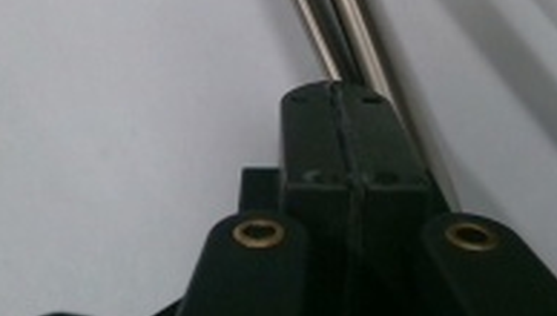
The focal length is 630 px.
Operator: Determine whether point 150,12 is positioned at a distance of less than 0.2m from the camera. (Y/N)
Robot: Y.
Operator: For this photo, is point 351,93 or point 127,58 closer to the camera?
Robot: point 351,93
Operator: How far does point 159,208 lie from the point of view of this shot in m? Just the number.
Robot: 0.121
Operator: What's the distance from my viewpoint to point 67,139 in m? Just the number.
Robot: 0.123
Operator: From the camera, how far is point 193,76 in m? Just the number.
Robot: 0.124
Operator: how far between point 159,208 and point 351,93
Give it in m. Just the number.
Robot: 0.046
Operator: From the camera, how far is point 24,191 in m? Just the number.
Robot: 0.121
